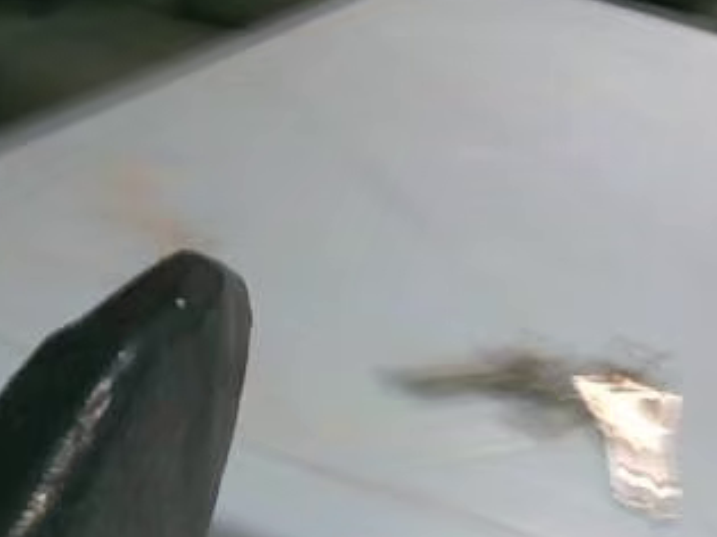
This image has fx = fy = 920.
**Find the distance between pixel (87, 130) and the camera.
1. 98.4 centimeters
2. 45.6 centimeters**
2.

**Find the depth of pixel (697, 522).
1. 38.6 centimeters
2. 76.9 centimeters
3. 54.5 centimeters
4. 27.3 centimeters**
4.

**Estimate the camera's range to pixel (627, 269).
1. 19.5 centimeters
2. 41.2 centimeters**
2.

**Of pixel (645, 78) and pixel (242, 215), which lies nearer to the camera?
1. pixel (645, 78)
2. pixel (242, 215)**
2.

